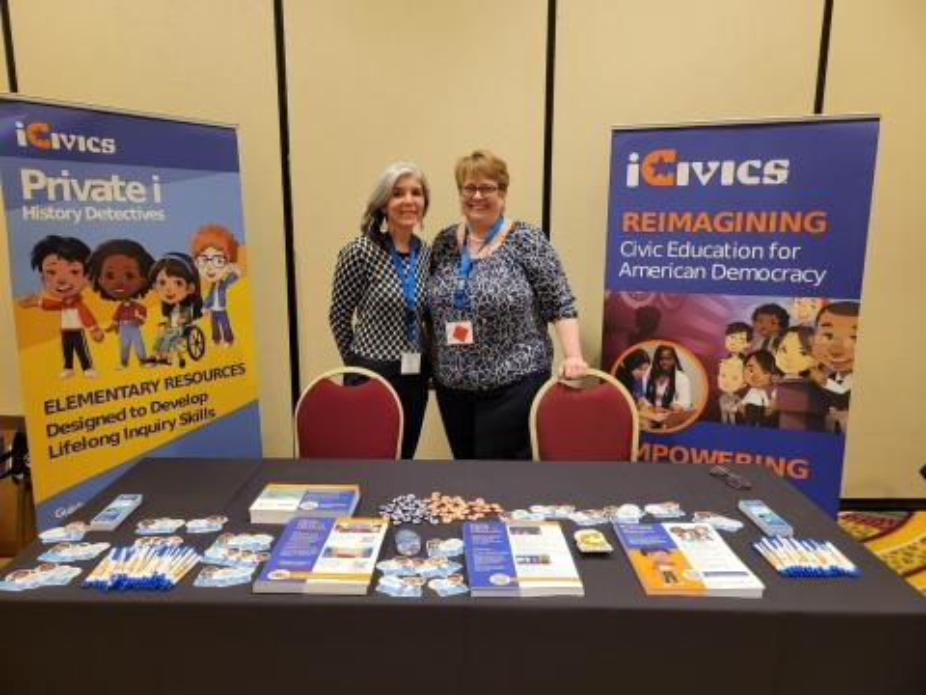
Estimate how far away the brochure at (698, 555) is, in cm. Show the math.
Opposite edges: (614, 525), (762, 594)
Actual size ≈ 33.1 cm
Size in pixels = √((762 − 614)² + (594 − 525)²) = 163 px
Focal length ≈ 620 px
Distance = focal length × actual size ÷ size in pixels = 620 × 33.1 ÷ 163 = 125.9 cm
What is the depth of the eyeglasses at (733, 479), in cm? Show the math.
Opposite edges: (712, 466), (750, 489)
Actual size ≈ 12.4 cm
Size in pixels = √((750 − 712)² + (489 − 466)²) = 44 px
Distance = focal length × actual size ÷ size in pixels = 620 × 12.4 ÷ 44 = 174.7 cm
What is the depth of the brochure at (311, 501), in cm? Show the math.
Opposite edges: (251, 504), (357, 504)
Actual size ≈ 25.9 cm
Size in pixels = 357 − 251 = 106 px
Distance = focal length × actual size ÷ size in pixels = 620 × 25.9 ÷ 106 = 151.5 cm
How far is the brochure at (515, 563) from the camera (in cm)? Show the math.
Opposite edges: (464, 559), (574, 559)
Actual size ≈ 22.3 cm
Size in pixels = 574 − 464 = 110 px
Distance = focal length × actual size ÷ size in pixels = 620 × 22.3 ÷ 110 = 125.7 cm
